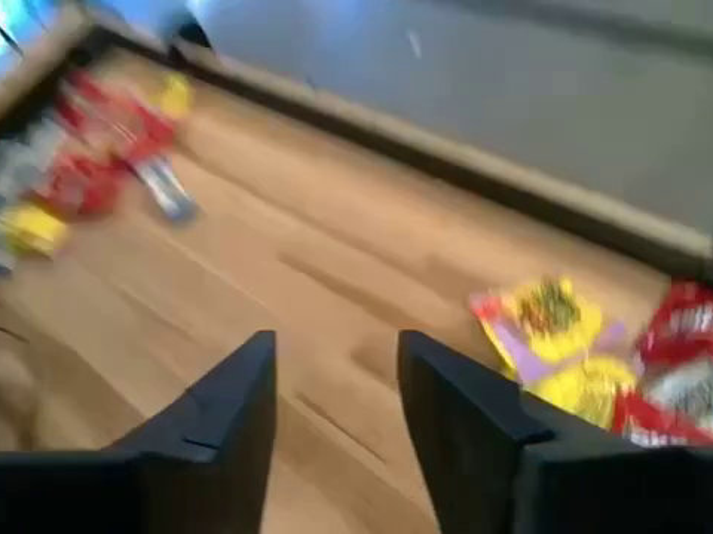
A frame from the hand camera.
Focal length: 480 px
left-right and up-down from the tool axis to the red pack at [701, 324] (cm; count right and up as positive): (26.2, -9.3)
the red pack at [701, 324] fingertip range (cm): 33.9
